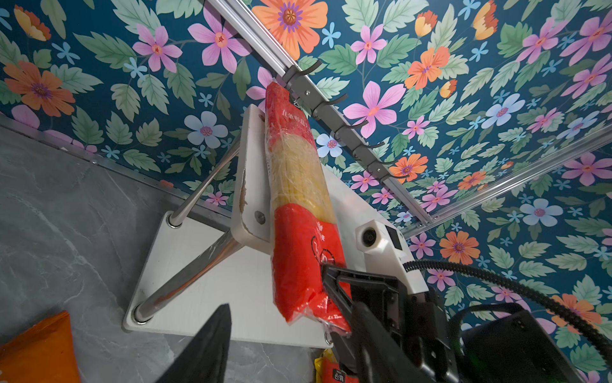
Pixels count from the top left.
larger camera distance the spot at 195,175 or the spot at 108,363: The spot at 195,175
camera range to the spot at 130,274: 39.0 centimetres
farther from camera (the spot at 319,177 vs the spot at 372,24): The spot at 372,24
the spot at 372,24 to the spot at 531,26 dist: 32.2 centimetres
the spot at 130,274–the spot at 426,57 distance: 68.4 centimetres
